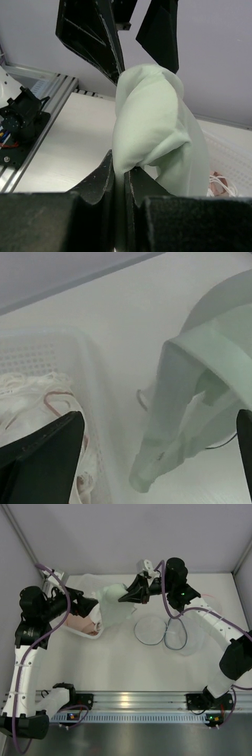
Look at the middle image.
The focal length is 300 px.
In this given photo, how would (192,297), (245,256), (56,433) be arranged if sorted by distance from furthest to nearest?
(245,256), (192,297), (56,433)

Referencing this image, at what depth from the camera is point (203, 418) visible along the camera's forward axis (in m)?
0.187

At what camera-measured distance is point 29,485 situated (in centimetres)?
9.3

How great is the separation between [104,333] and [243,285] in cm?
49.4

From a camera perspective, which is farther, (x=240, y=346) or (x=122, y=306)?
(x=122, y=306)

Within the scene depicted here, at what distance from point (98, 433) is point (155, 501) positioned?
15.6 centimetres

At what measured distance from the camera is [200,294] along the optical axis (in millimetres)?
736

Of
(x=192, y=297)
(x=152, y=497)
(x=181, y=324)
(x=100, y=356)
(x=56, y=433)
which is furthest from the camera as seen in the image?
(x=192, y=297)

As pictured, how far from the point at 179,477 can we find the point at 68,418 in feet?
1.320

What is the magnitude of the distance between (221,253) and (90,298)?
0.425 metres

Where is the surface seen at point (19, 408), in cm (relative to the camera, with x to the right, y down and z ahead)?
(-16.1, 4.6, 47.0)

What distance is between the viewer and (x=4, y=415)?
489 mm

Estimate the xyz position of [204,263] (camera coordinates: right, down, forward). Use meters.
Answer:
(0.217, -0.318, 0.805)

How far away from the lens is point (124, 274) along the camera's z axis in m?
0.746

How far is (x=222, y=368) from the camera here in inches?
5.26

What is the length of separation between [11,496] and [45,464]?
2.3cm

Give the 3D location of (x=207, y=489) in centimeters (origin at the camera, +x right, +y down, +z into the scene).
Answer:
(13.6, 18.6, 48.2)

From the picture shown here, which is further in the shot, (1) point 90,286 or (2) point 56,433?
(1) point 90,286

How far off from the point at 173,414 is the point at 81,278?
2.013ft

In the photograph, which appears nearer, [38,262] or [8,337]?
[8,337]

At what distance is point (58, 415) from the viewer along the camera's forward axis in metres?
0.429

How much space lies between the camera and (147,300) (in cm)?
70.6

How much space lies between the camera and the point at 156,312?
687mm
